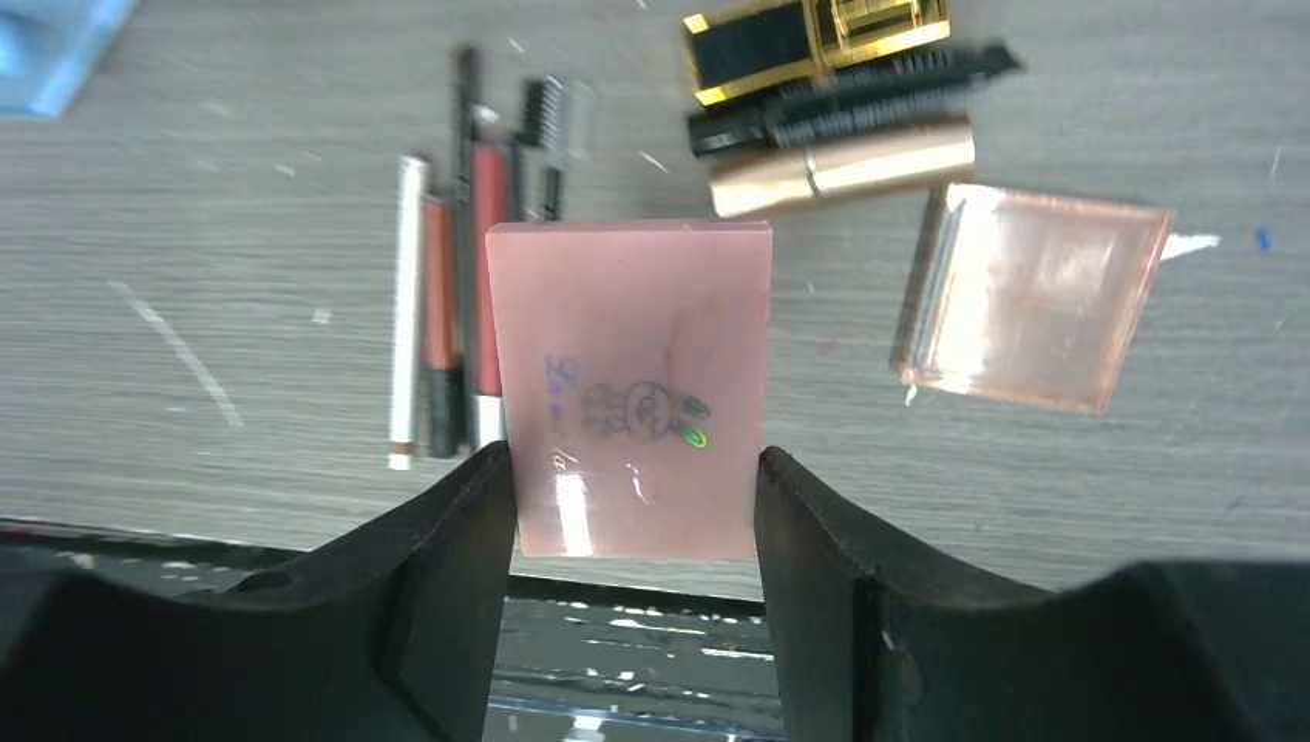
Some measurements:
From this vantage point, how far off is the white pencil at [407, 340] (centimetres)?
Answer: 26.4
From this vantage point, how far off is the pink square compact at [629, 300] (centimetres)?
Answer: 12.4
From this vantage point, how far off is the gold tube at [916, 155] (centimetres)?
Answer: 20.0
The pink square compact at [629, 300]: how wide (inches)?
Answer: 2.0
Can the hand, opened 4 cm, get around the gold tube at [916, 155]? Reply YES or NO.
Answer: YES.
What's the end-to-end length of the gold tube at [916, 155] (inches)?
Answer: 3.1
